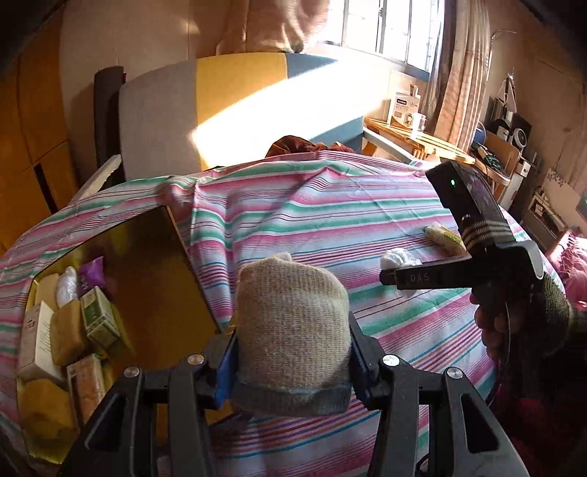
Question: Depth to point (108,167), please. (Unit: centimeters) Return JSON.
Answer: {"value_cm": 61.9}

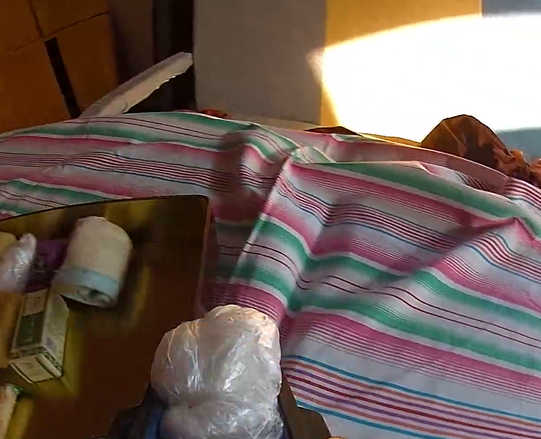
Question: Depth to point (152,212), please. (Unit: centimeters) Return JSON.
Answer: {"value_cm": 27.6}

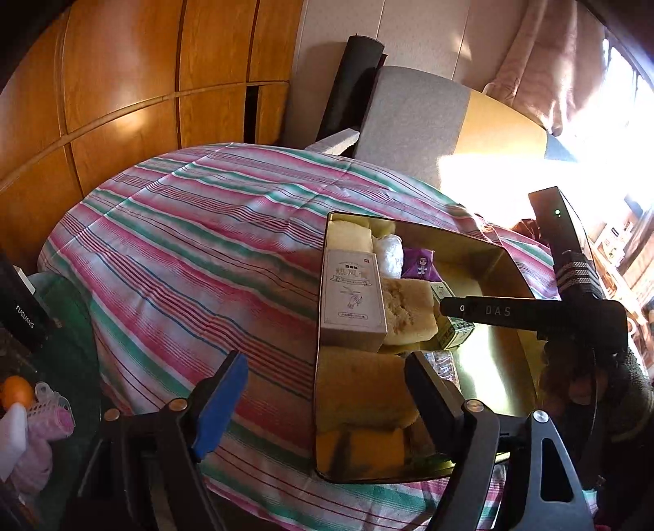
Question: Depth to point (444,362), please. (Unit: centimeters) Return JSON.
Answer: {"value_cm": 20.1}

